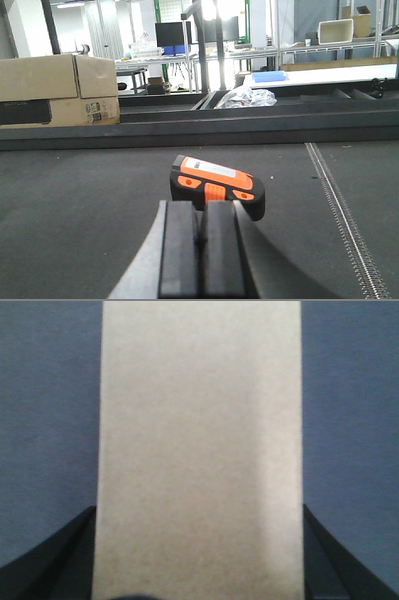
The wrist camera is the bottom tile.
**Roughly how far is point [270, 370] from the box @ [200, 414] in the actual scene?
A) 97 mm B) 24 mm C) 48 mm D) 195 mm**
B) 24 mm

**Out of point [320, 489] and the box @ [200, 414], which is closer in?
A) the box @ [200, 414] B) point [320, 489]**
A) the box @ [200, 414]

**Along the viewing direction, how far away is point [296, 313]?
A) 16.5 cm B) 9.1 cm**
B) 9.1 cm

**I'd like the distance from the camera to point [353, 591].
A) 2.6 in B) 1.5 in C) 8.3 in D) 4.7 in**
A) 2.6 in

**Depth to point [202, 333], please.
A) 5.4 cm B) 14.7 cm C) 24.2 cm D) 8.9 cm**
D) 8.9 cm

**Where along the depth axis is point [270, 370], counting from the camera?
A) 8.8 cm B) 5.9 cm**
A) 8.8 cm

